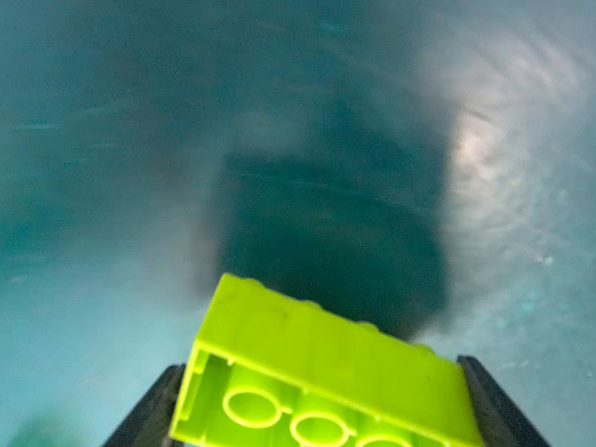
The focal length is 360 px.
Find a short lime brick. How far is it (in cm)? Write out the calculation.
Pixel: (308, 395)
Edge pixels: (192, 352), (483, 445)
Apparent size = √((483 - 192)² + (445 - 352)²) = 305 px
Real size ≈ 6.1 cm
Depth = focal length × real size / apparent size = 360 × 6.1 / 305 = 7.2 cm
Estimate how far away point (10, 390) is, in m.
0.138
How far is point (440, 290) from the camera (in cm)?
10.2
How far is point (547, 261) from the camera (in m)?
0.095
